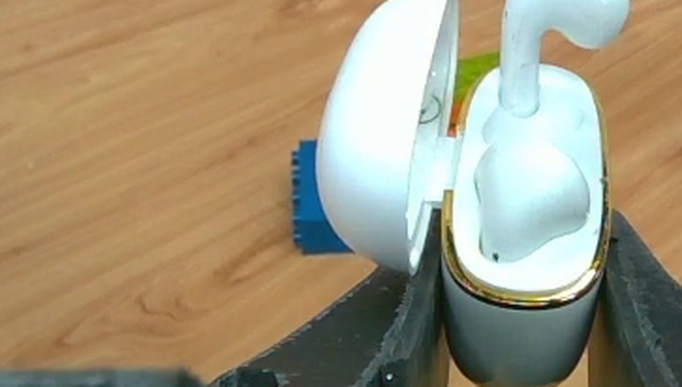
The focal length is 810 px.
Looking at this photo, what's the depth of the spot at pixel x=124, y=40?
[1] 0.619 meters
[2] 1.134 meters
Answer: [1] 0.619 meters
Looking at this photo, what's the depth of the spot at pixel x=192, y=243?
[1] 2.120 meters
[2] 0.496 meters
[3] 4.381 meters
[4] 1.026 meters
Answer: [2] 0.496 meters
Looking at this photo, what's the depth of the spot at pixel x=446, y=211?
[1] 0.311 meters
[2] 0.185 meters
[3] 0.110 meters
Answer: [3] 0.110 meters
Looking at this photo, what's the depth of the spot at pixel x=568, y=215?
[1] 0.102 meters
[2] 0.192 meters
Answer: [1] 0.102 meters
